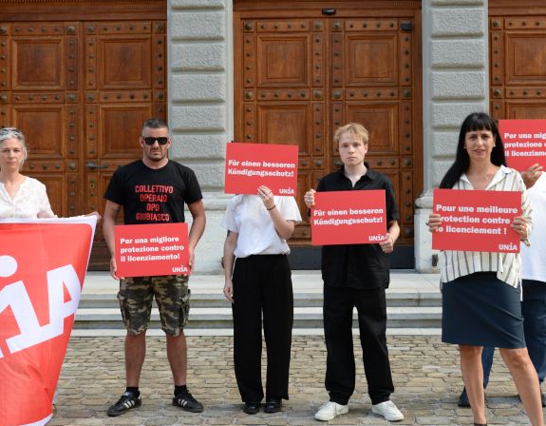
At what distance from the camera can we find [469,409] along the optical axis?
5.08m

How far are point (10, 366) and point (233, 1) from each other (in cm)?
782

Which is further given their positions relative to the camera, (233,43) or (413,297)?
(233,43)

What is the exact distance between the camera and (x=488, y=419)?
190 inches

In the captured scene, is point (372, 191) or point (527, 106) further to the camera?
point (527, 106)

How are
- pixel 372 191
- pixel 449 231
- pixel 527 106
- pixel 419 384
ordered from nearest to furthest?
pixel 449 231, pixel 372 191, pixel 419 384, pixel 527 106

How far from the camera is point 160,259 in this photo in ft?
16.9

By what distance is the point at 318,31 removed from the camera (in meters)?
11.2

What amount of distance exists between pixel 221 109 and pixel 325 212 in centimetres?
611

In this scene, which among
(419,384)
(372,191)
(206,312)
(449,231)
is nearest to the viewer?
(449,231)

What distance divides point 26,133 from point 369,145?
17.4ft

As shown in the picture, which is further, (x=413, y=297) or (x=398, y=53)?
(x=398, y=53)

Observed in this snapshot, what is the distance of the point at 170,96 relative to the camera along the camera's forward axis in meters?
10.9

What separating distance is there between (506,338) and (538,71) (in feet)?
26.2

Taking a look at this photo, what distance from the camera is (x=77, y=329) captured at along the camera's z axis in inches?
322

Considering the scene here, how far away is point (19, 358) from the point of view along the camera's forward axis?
187 inches

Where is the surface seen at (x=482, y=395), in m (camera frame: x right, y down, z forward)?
(1.23, 1.07, 4.28)

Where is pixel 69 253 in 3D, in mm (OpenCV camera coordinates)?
(-1368, 271, 5083)

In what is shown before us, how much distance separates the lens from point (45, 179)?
11.6 meters

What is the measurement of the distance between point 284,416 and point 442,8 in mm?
7351

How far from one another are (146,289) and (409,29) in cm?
727

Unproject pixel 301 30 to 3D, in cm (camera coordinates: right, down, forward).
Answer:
(44, -279, 1122)

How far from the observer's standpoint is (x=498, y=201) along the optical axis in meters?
4.03
